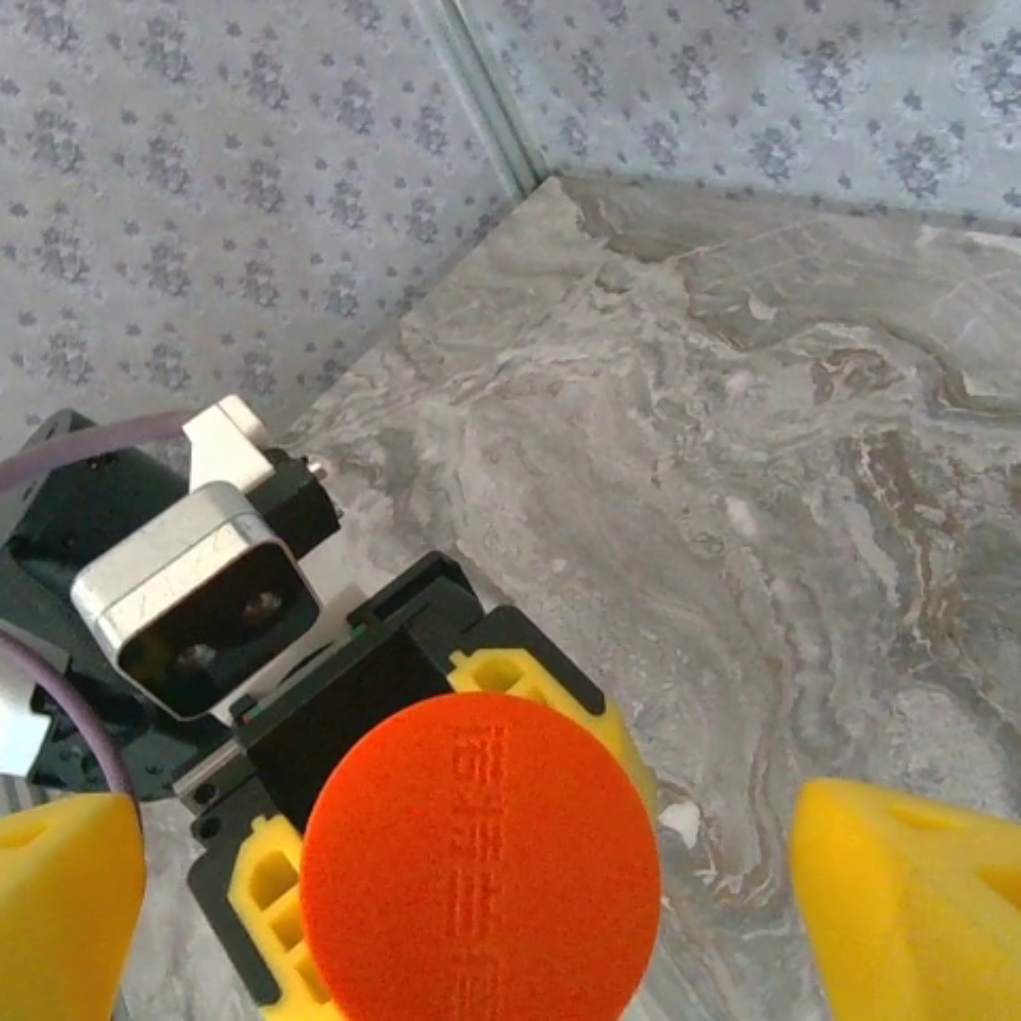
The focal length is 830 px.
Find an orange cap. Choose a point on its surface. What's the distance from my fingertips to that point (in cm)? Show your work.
Where the fingertips would meet: at (465, 825), depth ≈ 9.3 cm
Orange cap: at (483, 871), depth ≈ 11.0 cm
Ahead = object depth - fingertip depth = 11.0 - 9.3 = 1.7 cm
Right of the fingertips ≈ 0.3 cm
Down from the fingertips ≈ 1.3 cm
Straight-line distance = √(ahead² + right² + down²) = √(1.7² + 0.3² + 1.3²) = 2.2 cm
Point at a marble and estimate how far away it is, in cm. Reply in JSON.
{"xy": [796, 462], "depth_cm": 48.8}
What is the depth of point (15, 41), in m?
0.611
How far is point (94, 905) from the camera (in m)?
0.084
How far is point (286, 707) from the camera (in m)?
0.208
